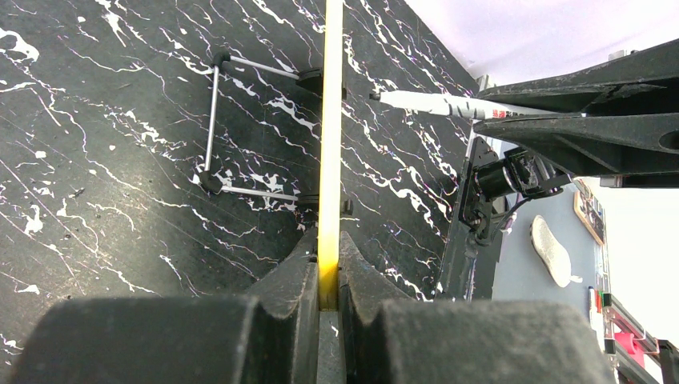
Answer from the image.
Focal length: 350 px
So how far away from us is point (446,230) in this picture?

About 53.1 cm

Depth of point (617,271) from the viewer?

About 90.8 cm

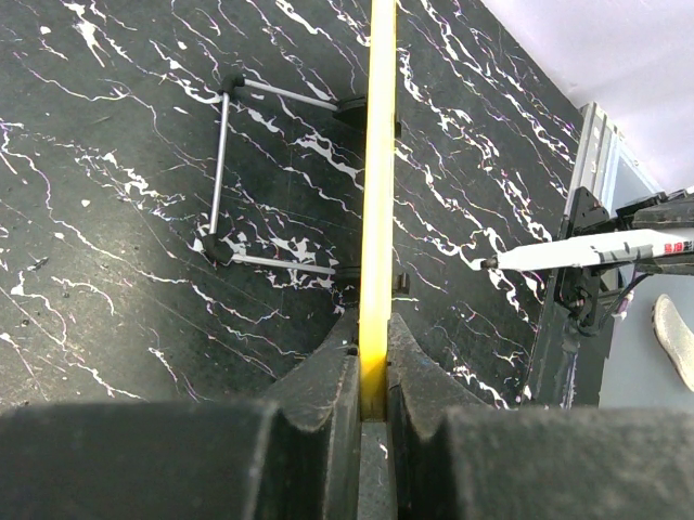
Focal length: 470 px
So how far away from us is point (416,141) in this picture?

About 49.1 cm

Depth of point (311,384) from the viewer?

About 8.5 cm

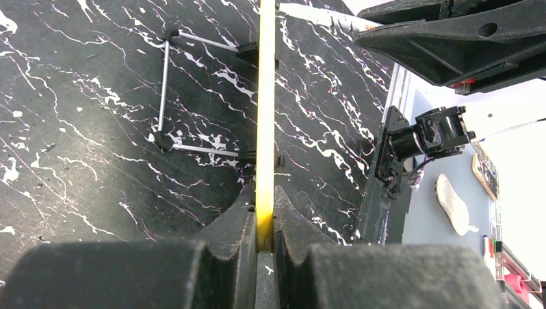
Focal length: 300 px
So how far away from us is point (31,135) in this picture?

About 25.8 cm

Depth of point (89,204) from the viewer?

About 27.2 cm

